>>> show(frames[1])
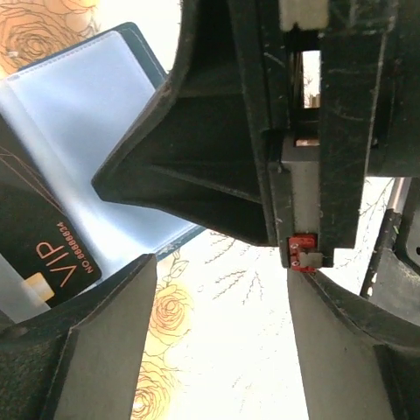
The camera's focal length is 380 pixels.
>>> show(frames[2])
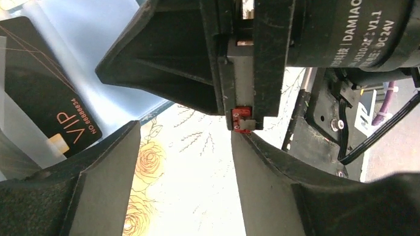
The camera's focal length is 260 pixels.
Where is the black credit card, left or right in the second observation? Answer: left
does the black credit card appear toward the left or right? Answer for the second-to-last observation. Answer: left
